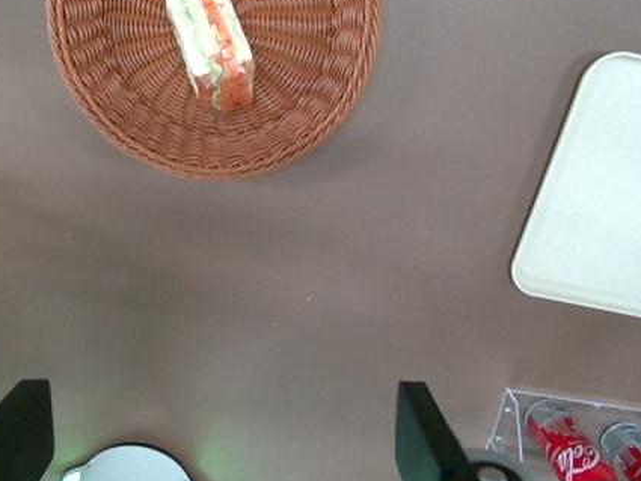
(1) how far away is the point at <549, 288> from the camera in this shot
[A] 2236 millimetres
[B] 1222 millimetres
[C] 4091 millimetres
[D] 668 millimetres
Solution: D
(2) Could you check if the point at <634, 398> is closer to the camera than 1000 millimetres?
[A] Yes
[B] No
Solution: A
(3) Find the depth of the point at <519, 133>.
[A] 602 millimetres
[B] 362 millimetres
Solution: A
